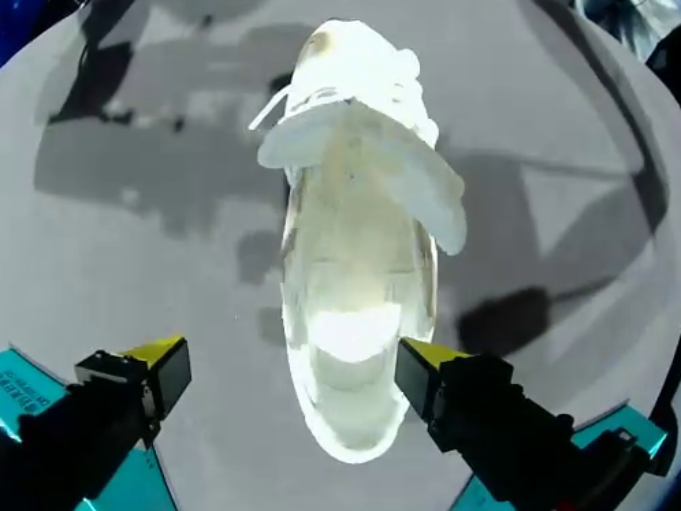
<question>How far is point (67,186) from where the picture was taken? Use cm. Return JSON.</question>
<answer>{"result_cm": 21.5}</answer>
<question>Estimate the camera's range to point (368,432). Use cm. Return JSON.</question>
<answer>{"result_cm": 12.9}</answer>
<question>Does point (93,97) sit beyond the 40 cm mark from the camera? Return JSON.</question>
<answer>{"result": false}</answer>
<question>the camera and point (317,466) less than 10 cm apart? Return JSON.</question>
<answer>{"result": false}</answer>
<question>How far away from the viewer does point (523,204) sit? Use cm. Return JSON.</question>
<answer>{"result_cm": 22.5}</answer>
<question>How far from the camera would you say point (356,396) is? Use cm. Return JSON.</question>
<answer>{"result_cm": 14.5}</answer>
